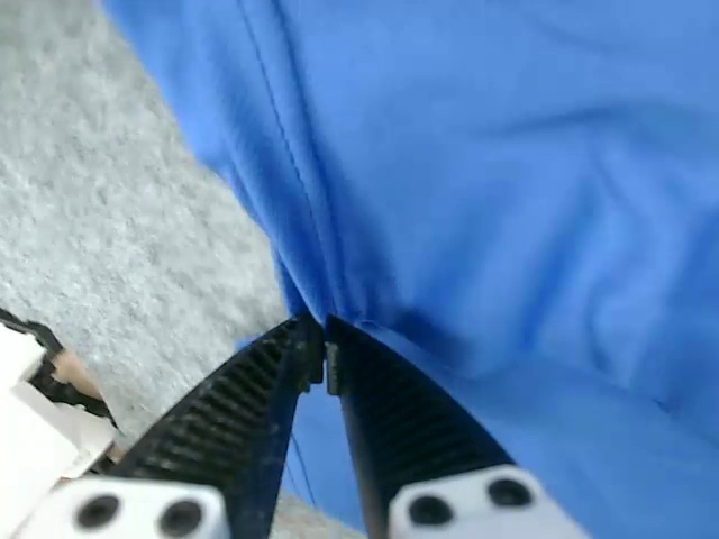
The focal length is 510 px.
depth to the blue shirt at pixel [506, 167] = 0.105 m
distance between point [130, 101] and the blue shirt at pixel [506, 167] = 0.096 m
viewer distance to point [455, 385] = 0.138 m
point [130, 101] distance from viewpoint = 0.134 m
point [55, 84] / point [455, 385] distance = 0.135 m
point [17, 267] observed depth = 0.199 m
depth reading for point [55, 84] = 0.138 m
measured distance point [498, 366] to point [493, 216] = 0.042 m
